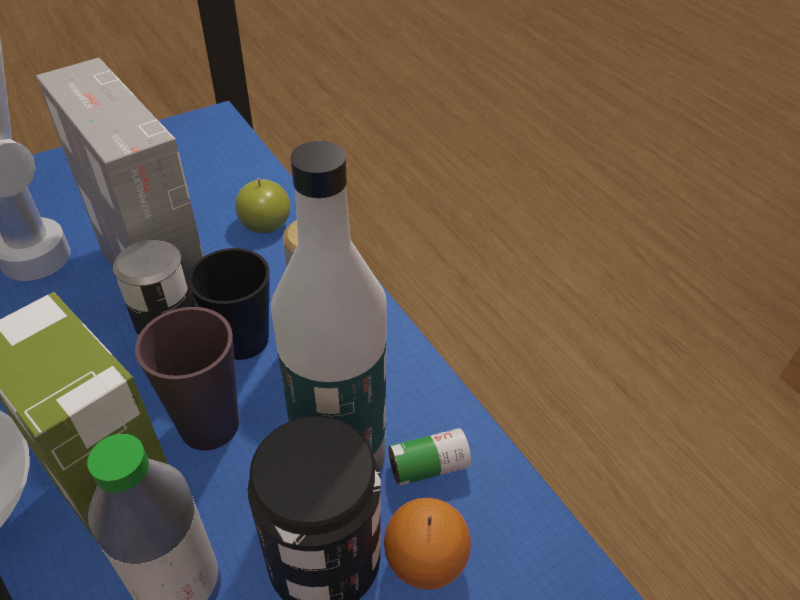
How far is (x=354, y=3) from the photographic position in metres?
3.219

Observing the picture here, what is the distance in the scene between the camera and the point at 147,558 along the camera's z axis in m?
0.426

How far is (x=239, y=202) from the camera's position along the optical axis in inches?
30.23

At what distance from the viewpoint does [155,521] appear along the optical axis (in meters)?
0.415

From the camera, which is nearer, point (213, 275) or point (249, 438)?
point (249, 438)

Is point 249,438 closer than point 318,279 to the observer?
No

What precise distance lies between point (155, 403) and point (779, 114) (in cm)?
268.8

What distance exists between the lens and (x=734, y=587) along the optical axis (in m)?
1.408

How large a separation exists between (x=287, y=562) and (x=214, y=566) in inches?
3.26

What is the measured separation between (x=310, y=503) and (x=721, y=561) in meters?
1.303

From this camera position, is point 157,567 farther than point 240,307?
No

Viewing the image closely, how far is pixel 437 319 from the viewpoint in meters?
1.889

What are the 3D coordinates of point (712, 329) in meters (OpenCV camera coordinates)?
(0.825, 0.078, 1.884)

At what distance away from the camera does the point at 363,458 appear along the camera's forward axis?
0.449 meters

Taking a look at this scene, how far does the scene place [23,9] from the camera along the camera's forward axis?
10.198 feet

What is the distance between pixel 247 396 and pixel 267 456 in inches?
8.01

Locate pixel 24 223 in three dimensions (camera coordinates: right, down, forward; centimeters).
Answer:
(-37.1, -7.6, 70.5)
